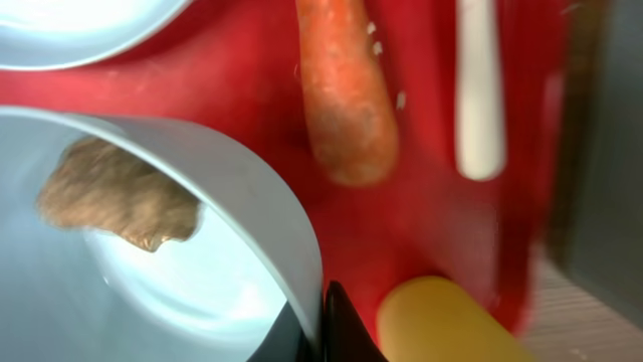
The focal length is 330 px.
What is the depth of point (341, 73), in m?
0.12
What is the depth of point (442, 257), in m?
0.19
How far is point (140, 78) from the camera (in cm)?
14.3
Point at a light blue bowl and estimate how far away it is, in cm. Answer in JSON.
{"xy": [201, 292], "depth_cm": 13.5}
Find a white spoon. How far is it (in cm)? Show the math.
Pixel: (478, 91)
Edge pixels: (455, 90), (502, 90)
Apparent size = 502 − 455 = 47 px
Actual size ≈ 2.2 cm
Depth = focal length × actual size / apparent size = 330 × 2.2 / 47 = 15.4 cm
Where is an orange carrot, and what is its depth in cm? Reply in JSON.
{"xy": [346, 91], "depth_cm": 11.9}
